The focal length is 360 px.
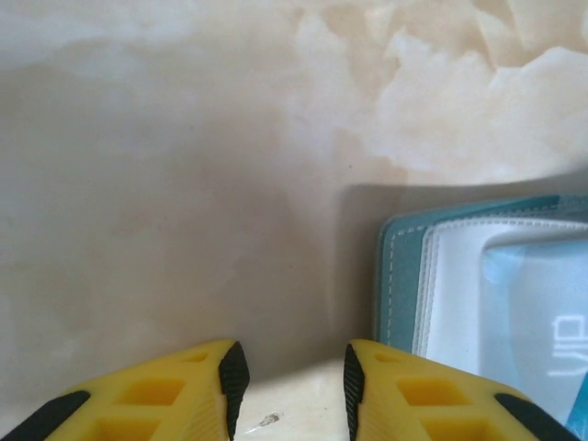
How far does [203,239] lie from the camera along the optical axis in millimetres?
82

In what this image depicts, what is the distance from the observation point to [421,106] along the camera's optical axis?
87mm

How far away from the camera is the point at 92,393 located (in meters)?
0.06

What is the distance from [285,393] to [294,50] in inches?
3.39

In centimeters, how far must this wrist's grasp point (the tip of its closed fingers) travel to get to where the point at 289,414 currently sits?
2.0

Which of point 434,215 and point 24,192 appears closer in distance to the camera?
point 24,192

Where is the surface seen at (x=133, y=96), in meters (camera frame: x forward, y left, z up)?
(0.072, 0.031, 0.025)

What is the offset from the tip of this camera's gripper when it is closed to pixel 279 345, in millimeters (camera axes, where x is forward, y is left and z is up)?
(0, 3, 2)

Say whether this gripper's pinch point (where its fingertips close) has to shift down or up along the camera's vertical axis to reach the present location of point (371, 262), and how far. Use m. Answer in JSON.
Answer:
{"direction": "up", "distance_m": 0.024}

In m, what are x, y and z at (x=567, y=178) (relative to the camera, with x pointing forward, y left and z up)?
(0.104, -0.081, 0.013)

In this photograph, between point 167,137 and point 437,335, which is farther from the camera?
point 437,335

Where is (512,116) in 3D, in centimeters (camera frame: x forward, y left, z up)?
(9.4, -5.9, 2.8)

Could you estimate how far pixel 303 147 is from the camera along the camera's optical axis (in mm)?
83

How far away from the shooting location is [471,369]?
10.4 cm

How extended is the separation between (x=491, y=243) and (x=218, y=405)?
7.7 cm

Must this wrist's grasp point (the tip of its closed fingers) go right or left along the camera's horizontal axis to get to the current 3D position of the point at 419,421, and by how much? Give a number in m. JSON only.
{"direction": "right", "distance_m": 0.020}

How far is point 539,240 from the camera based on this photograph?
9.6cm

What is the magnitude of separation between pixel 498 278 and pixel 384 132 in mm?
52

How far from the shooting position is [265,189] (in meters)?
0.08

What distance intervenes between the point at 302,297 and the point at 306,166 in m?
0.03

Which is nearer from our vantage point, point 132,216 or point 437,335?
point 132,216

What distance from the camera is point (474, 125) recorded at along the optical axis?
0.302ft

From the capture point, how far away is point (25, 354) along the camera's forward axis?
0.259 feet

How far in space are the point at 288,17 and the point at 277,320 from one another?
0.229ft
